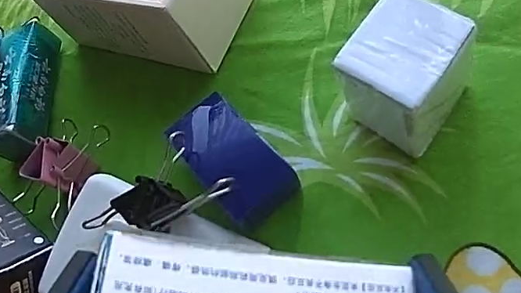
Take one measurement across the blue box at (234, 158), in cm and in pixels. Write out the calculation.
True span ≈ 2.9 cm
Edge pixels: (201, 187), (260, 137)
Span in the image = √((260 - 201)² + (187 - 137)²) = 77 px
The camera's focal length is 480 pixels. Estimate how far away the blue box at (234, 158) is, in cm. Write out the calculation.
Depth = focal length · true span / span in the image = 480 · 2.9 / 77 = 18.1 cm
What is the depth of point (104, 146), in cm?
22.7
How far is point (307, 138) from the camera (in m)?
0.196
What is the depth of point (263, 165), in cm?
17.3
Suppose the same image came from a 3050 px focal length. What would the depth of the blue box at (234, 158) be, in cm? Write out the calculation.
Depth = focal length · true span / span in the image = 3050 · 2.9 / 77 = 114.9 cm
